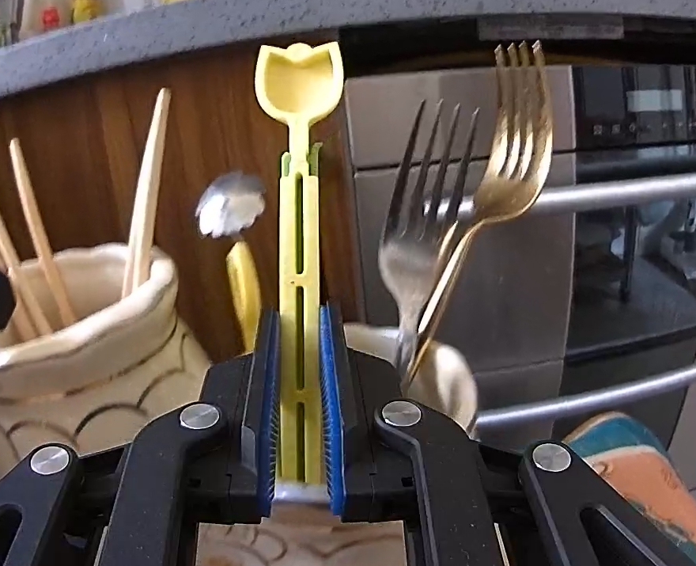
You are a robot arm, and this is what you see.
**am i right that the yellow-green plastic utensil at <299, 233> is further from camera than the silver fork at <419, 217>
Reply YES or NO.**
NO

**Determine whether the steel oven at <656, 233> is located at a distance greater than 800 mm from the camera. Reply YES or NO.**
NO

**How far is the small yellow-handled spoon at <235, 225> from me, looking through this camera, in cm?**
16.2 cm

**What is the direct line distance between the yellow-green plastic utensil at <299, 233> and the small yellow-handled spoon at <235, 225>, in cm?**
4.1 cm

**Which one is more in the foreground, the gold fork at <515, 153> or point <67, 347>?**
point <67, 347>

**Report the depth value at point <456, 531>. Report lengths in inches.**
2.4 in

